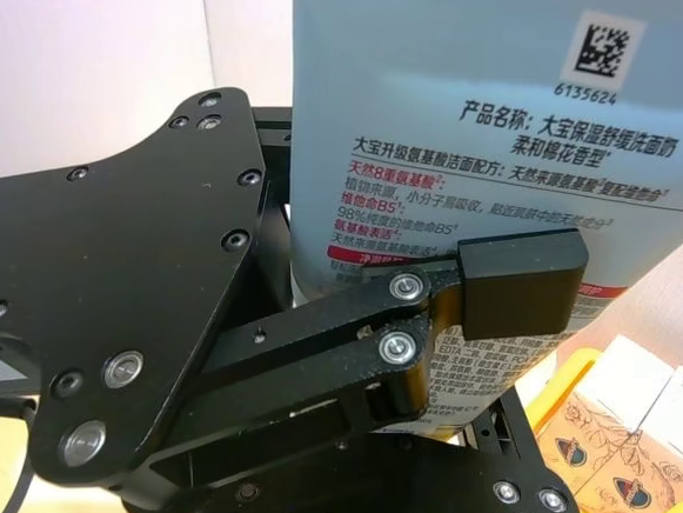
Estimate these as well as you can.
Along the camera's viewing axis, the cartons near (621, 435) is 26cm out.
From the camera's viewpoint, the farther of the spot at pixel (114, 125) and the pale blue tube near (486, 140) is the spot at pixel (114, 125).
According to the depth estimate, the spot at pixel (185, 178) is 9cm from the camera.
